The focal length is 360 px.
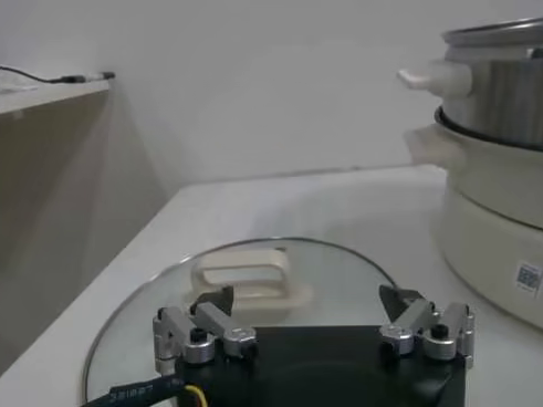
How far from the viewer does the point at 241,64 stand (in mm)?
611

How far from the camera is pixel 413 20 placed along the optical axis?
543mm

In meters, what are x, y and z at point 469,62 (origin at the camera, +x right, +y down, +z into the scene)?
(0.145, -0.103, 0.259)

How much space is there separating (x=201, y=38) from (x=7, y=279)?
73.2cm

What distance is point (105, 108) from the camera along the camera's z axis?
0.678m

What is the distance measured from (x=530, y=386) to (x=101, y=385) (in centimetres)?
31.8

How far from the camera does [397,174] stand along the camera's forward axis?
2.004 feet

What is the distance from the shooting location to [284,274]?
302 mm

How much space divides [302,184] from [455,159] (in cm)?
35.6

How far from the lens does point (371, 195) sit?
21.79 inches

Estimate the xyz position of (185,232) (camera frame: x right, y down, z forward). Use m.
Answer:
(-0.123, 0.042, 0.525)

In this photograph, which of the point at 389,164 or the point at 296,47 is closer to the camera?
the point at 296,47

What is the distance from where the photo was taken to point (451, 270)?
360 millimetres

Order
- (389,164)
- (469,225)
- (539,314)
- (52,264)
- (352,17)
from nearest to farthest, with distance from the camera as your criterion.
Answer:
(539,314)
(469,225)
(352,17)
(389,164)
(52,264)

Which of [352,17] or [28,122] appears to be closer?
[352,17]

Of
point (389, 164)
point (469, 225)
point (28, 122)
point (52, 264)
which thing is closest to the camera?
point (469, 225)

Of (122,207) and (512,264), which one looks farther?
(122,207)

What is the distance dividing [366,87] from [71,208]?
0.635 metres

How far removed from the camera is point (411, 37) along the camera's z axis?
552mm

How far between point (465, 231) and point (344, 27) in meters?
0.395

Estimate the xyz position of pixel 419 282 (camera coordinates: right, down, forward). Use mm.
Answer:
(147, 79, 353)

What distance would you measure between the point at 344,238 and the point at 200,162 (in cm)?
35.4

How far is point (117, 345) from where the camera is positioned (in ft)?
1.091
